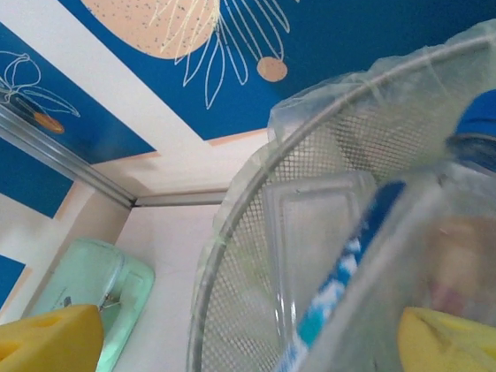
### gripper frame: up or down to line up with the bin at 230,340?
down

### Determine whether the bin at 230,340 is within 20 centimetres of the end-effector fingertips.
yes

